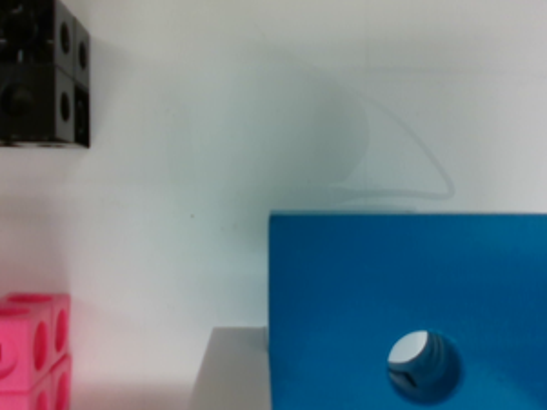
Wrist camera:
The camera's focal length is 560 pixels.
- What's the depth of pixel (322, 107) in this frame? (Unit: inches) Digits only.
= 7.5
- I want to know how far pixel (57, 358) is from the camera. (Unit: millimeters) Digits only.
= 173
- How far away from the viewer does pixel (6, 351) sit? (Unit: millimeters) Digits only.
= 150
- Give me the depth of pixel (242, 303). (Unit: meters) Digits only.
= 0.191
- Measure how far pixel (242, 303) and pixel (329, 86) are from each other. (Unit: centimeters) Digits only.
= 8.0
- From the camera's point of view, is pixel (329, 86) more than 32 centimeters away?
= no
